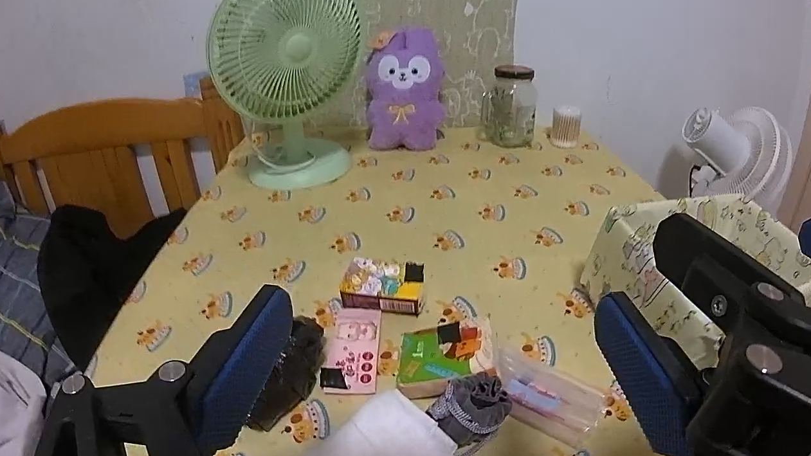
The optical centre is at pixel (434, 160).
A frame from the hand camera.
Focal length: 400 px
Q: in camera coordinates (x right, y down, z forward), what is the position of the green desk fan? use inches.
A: (-7.6, -5.5, 17.4)
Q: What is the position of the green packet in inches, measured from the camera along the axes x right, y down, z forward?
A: (0.1, 4.9, 10.6)
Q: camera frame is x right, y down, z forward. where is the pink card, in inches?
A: (-2.8, 5.3, 11.6)
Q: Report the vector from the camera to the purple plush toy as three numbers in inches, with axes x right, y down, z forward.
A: (-2.4, -5.6, 26.3)
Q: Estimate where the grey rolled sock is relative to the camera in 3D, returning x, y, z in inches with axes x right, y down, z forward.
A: (0.7, 5.1, 8.1)
